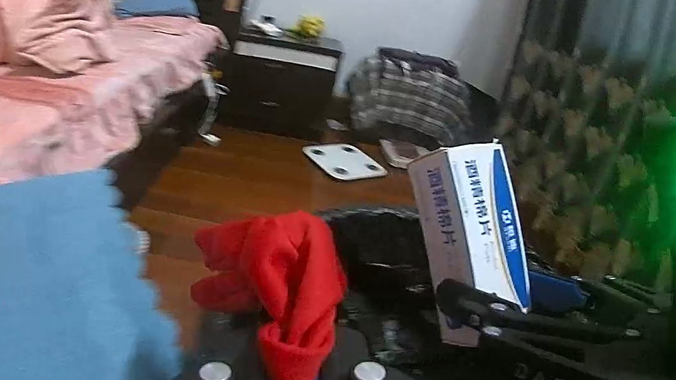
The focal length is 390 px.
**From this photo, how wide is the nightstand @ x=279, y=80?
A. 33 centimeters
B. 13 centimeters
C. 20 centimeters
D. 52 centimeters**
D

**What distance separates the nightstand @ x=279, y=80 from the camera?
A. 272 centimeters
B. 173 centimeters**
B

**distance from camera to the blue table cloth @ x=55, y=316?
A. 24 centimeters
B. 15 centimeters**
A

